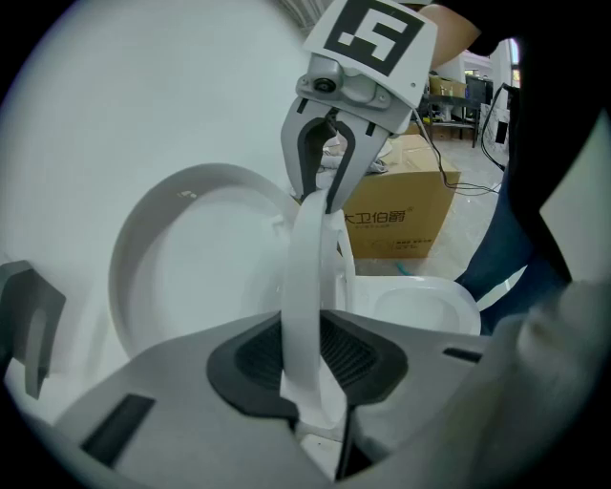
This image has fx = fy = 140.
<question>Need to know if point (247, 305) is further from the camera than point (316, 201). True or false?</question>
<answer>True</answer>
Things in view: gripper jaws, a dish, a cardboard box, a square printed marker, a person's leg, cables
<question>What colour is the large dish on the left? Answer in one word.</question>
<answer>White</answer>
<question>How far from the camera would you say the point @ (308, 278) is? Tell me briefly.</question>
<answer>Maybe 9.0 centimetres.</answer>
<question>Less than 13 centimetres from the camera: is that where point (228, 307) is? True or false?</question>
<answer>False</answer>
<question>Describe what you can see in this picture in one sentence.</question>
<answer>Two grippers hold a white, thin-edged object near a large round dish, with a printed cardboard box and part of a person in dark clothing and blue trousers beyond.</answer>
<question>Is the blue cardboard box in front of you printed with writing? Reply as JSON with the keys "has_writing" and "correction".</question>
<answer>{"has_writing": true, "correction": "The cardboard box is brown, not blue."}</answer>
